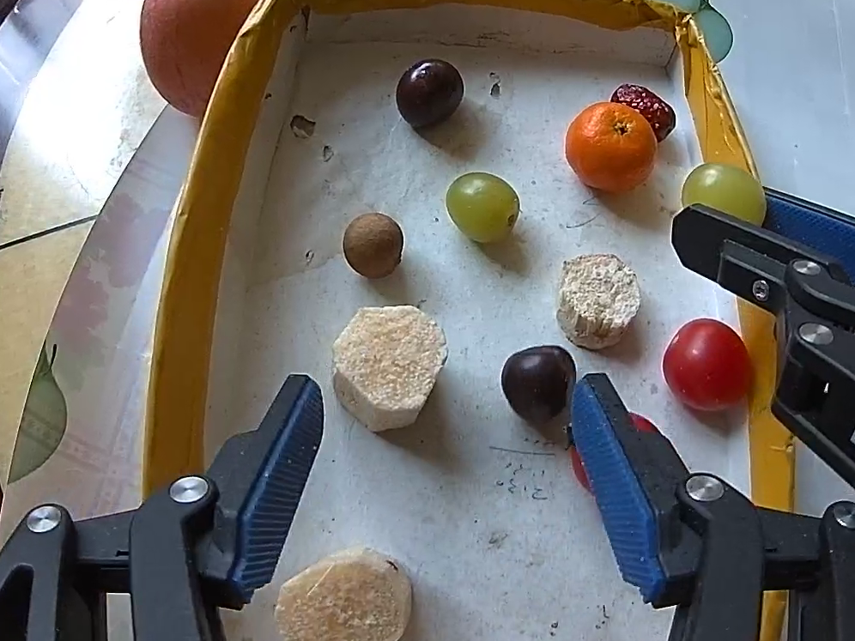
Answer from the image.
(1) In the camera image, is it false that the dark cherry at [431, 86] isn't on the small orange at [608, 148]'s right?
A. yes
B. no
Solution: B. no
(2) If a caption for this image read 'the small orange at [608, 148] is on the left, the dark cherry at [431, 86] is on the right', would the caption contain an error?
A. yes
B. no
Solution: A. yes
